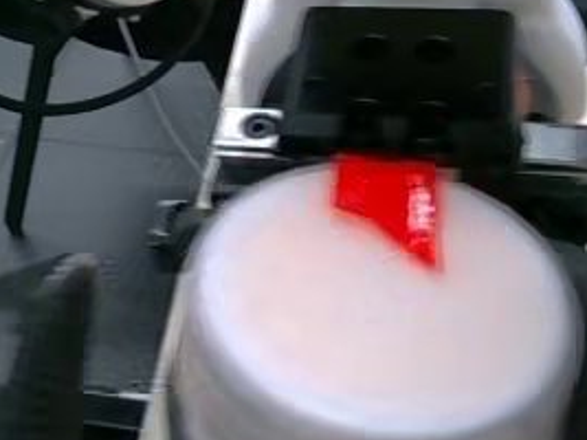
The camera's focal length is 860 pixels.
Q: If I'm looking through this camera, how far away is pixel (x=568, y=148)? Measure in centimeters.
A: 13.7 centimeters
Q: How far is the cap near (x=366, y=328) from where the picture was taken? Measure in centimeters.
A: 8.1 centimeters
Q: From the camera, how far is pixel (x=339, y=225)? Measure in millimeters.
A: 90 millimeters
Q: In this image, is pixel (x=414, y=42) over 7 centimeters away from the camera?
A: yes
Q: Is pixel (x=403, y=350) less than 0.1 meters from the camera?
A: yes
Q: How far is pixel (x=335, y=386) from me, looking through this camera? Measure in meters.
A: 0.076 meters
